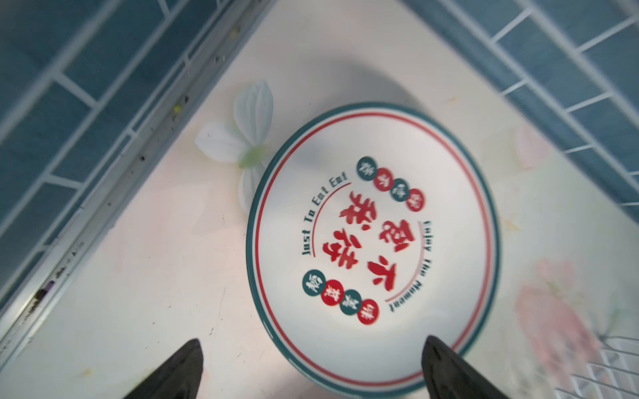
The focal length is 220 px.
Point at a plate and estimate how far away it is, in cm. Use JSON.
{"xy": [373, 237], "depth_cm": 18.7}
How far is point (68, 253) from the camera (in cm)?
21.5
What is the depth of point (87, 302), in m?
0.17
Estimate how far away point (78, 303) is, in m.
0.17
